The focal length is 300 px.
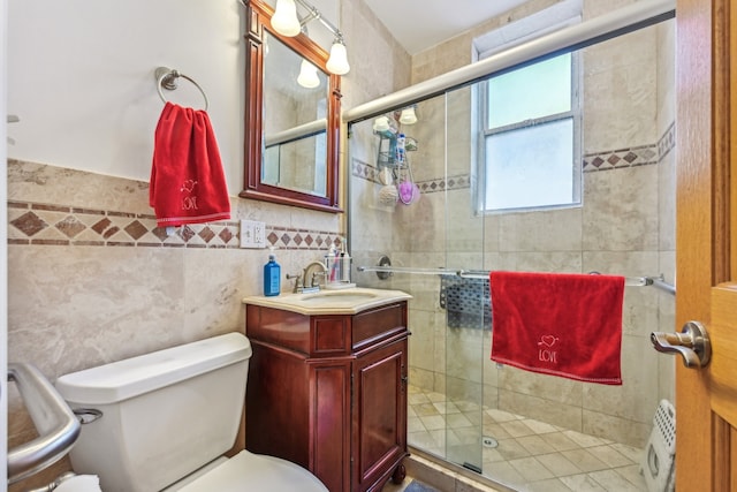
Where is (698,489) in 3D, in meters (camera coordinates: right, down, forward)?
(0.54, 0.40, 0.49)

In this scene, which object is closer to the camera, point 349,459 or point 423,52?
point 349,459

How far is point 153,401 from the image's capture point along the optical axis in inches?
31.5

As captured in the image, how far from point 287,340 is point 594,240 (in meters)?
1.79

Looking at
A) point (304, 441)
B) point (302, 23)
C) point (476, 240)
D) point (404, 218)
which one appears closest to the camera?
point (304, 441)

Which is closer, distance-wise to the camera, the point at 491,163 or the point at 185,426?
the point at 185,426

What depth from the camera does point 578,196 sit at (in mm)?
1844

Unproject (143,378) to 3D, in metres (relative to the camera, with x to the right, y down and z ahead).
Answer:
(-0.58, 0.34, 0.77)

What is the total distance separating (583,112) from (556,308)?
1.35 m

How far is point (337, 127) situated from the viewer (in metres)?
1.76

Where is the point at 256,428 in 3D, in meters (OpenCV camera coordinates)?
(-0.45, 0.73, 1.21)

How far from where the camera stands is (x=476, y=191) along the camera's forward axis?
2020mm

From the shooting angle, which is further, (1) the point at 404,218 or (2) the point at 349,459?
(1) the point at 404,218

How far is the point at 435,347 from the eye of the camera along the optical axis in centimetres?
211

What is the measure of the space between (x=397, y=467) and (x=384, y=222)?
1407 millimetres

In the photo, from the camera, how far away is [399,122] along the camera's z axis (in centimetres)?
215

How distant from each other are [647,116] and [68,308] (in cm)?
263

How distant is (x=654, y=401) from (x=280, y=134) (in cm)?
232

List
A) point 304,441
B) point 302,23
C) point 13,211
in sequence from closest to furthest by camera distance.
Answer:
point 13,211 < point 304,441 < point 302,23

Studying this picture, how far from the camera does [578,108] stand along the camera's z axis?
73.4 inches

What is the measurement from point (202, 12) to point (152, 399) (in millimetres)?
1338

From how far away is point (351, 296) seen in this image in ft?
4.96

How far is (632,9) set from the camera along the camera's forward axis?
3.49ft
